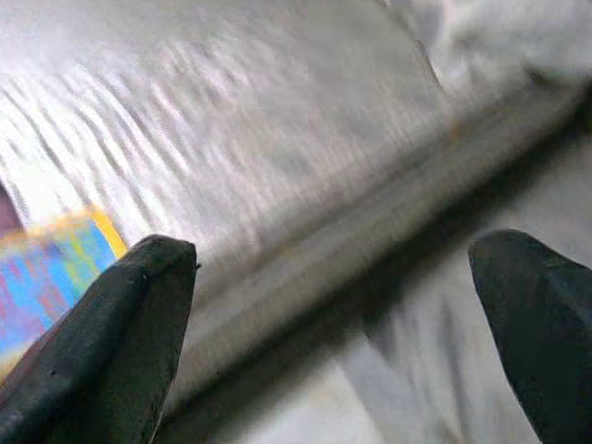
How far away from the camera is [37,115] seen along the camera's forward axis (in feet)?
1.859

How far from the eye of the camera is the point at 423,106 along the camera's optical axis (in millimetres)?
630

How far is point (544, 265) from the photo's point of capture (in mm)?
76

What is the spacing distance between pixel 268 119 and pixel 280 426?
21.65 inches

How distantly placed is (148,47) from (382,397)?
730 millimetres

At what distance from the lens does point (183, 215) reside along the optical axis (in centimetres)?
48.2

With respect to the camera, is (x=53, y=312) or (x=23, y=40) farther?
(x=23, y=40)

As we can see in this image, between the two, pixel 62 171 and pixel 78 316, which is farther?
pixel 62 171

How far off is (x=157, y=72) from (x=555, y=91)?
772 mm

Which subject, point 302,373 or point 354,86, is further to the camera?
point 302,373

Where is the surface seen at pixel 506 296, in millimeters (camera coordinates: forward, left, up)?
(88, -44, -16)

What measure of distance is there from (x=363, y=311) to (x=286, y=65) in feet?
1.627

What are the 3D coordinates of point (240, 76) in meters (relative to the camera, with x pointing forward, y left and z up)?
(0.604, 0.079, 0.206)

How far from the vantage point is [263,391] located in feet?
2.567

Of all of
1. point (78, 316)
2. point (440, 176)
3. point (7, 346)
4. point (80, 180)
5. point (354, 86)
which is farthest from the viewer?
point (440, 176)

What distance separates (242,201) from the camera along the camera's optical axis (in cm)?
51.9

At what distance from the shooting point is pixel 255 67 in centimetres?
61.8

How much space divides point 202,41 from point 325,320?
0.543m

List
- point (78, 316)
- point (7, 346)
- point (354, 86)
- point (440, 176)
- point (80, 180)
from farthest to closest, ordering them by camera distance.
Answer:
point (440, 176)
point (354, 86)
point (80, 180)
point (7, 346)
point (78, 316)

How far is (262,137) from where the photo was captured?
537 mm

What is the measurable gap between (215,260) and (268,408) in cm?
40.9

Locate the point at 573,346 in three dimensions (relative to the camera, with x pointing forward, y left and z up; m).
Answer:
(0.066, -0.045, -0.020)

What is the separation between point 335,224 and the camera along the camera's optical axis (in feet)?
1.996
